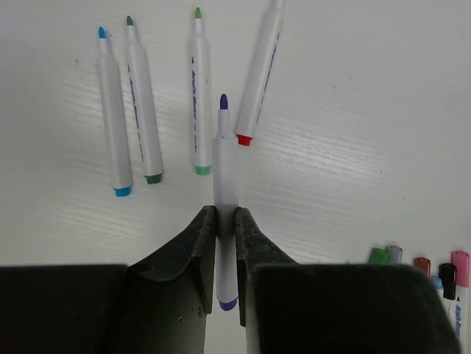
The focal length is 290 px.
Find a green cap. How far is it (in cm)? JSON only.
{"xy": [202, 171], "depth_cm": 21.2}
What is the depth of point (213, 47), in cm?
20.1
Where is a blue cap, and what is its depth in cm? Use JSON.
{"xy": [123, 192], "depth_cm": 20.6}
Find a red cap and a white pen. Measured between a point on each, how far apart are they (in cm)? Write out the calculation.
Red cap: at (460, 258), depth ≈ 25.6 cm
White pen: at (224, 155), depth ≈ 13.8 cm
Offset across the image ≈ 22.2 cm
Depth offset = 25.6 - 13.8 = 11.8 cm
Distance = √(offset across the image² + depth offset²) = √(22.2² + 11.8²) = 25.1 cm
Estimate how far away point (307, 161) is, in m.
0.226
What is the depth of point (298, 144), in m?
0.222
